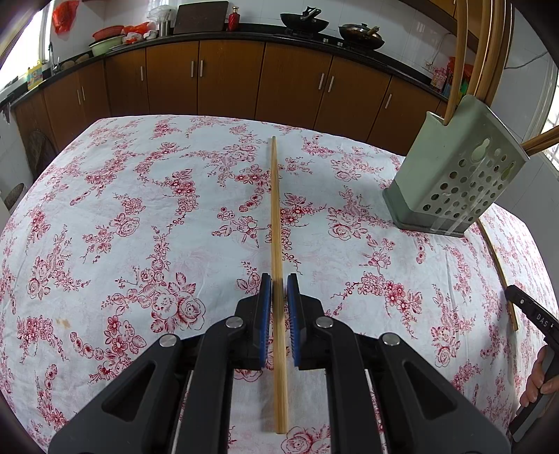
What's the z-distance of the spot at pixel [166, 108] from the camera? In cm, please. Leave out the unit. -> 110.7
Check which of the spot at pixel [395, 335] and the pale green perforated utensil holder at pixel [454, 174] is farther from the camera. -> pale green perforated utensil holder at pixel [454, 174]
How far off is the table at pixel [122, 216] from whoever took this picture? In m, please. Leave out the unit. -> 0.136
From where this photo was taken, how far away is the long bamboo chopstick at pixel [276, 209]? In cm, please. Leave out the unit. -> 16.1
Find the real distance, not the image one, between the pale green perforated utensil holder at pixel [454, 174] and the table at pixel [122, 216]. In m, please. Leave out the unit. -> 0.270
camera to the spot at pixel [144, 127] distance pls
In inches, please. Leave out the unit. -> 8.8
